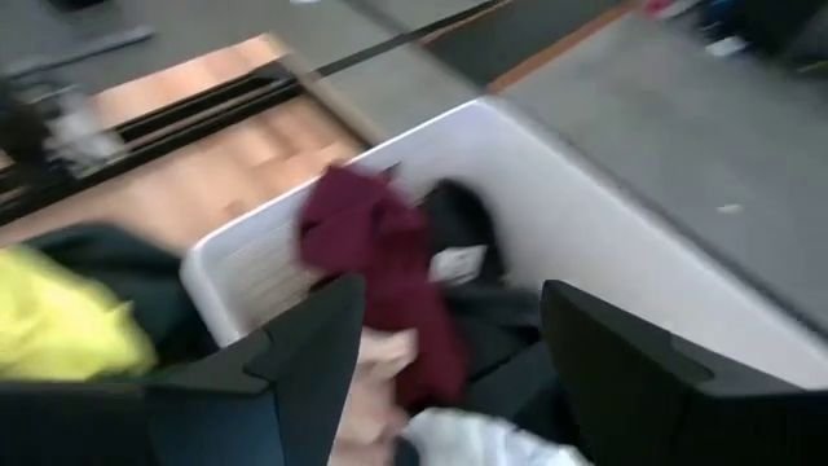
**Which side of the image is free of the dark green garment seen at column 93, row 247, right or left?**
right

**Is a small leftward camera yaw a good way to centre the dark green garment seen at column 93, row 247?**
yes

